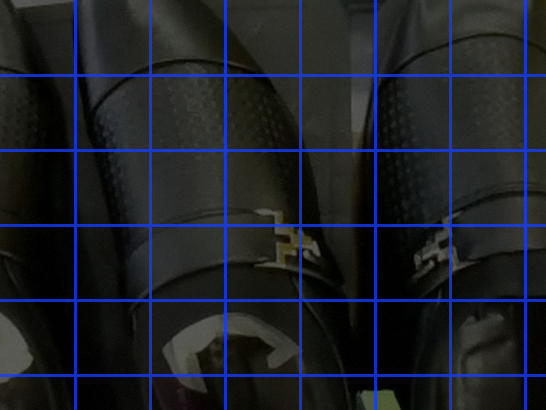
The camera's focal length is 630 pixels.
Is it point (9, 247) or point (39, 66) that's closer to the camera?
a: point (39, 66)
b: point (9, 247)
b
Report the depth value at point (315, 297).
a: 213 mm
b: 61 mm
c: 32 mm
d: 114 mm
a
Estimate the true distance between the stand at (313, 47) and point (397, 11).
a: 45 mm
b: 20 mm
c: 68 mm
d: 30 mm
a
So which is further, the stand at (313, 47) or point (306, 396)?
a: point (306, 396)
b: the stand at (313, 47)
b
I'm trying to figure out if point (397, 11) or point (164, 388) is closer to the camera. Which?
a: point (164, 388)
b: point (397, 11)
a
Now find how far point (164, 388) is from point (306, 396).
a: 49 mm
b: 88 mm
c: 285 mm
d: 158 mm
a
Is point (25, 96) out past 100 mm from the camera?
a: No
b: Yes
b
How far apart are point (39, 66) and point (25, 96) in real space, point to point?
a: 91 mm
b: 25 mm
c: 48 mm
b
